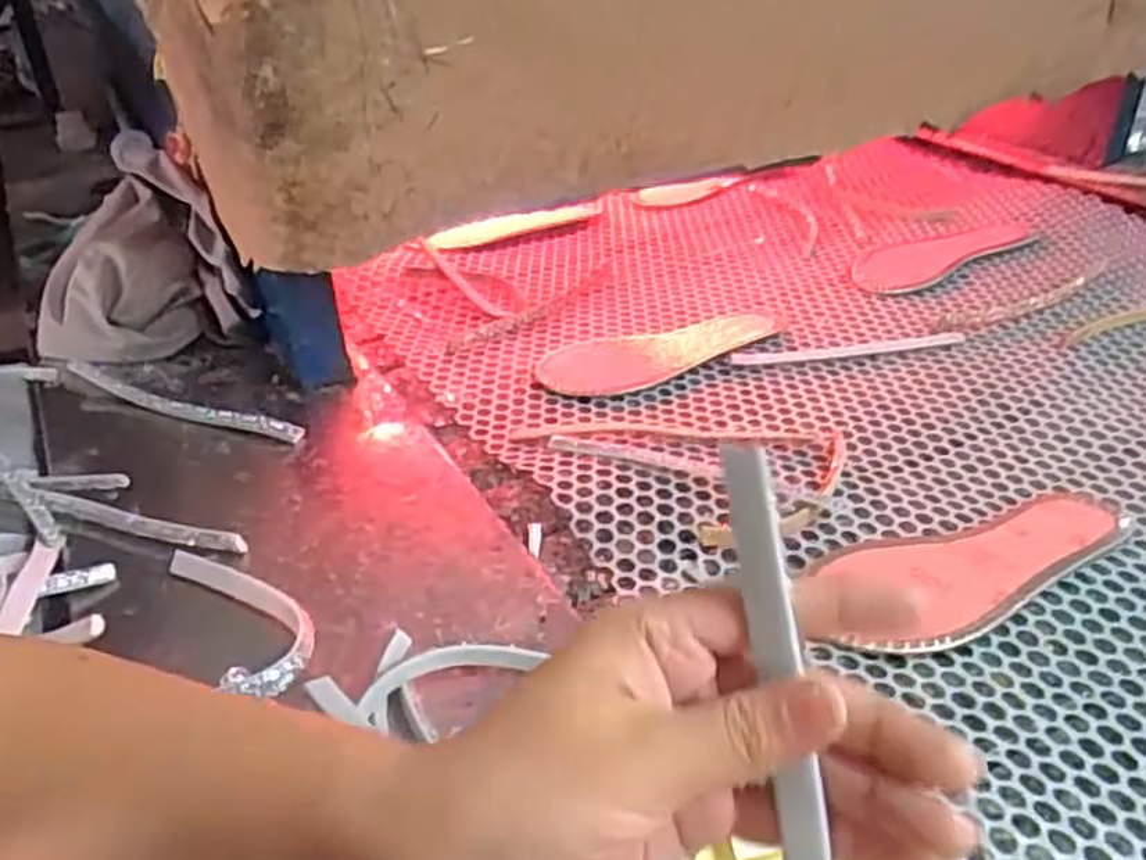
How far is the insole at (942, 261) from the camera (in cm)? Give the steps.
Edge pixels: (851, 276), (1036, 239)
Physical size ≈ 18.5 cm
Size in pixels = √((1036 - 851)² + (276 - 239)²) = 189 px
Focal length ≈ 910 px
Depth = focal length · physical size / size in pixels = 910 · 18.5 / 189 = 89.1 cm
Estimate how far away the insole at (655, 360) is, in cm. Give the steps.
Edge pixels: (533, 376), (776, 331)
Physical size ≈ 20.5 cm
Size in pixels = √((776 - 533)² + (376 - 331)²) = 247 px
Depth = focal length · physical size / size in pixels = 910 · 20.5 / 247 = 75.5 cm
